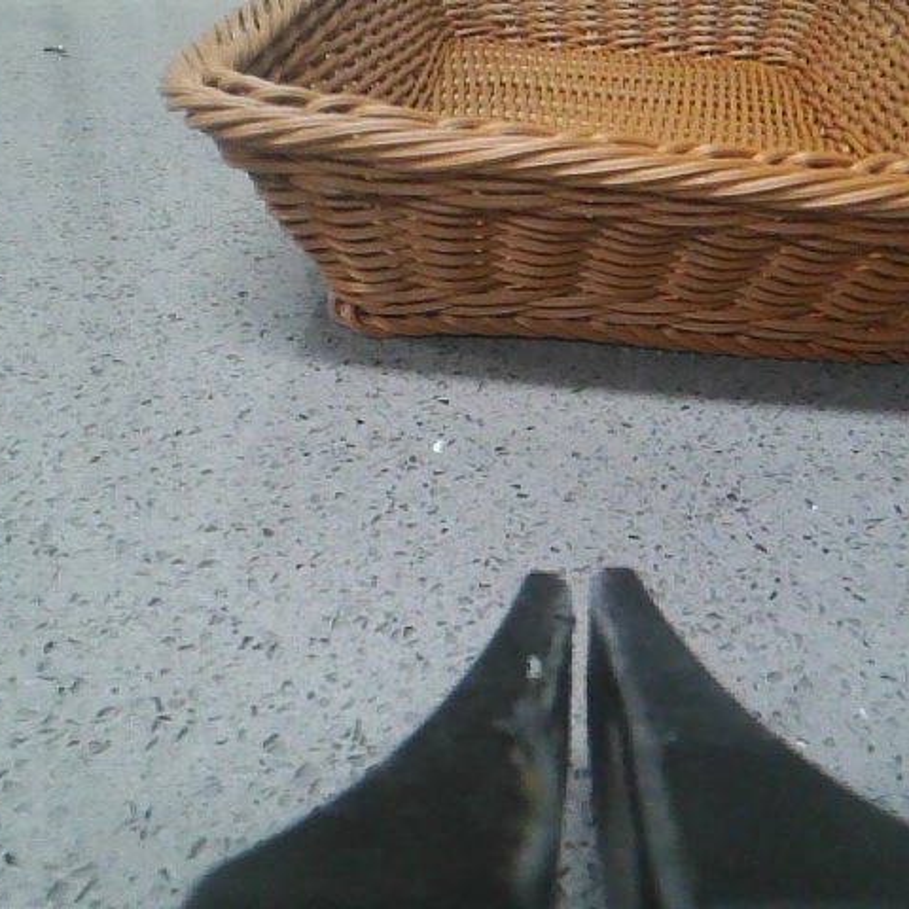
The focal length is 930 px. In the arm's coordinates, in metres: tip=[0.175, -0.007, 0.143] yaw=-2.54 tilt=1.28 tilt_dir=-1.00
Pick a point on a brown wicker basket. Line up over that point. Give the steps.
Brown wicker basket: pixel (764, 178)
Where the gripper would land: (537, 856)
Error right in the image ≈ 0.037 m
Error up in the image ≈ 0.116 m
Image right, in the arm's axes = (cos(yaw), sin(yaw)) = (cos(-2.54), sin(-2.54)) = (-0.824, -0.566)
Image up, in the arm's axes = (-sin(yaw), cos(yaw)) = (0.566, -0.824)
Move = error right × image right + error up × image up = 0.037 × (-0.824, -0.566) + 0.116 × (0.566, -0.824) = (0.035, -0.117) m
Target = tip + move = (0.175, -0.007) + (0.035, -0.117) = (0.210, -0.124) m
Distance to move = √(0.035² + (-0.117)²) = 0.122 m
Lined up before moving (within 0.02 m)? 0.122 ≥ 0.02, so no
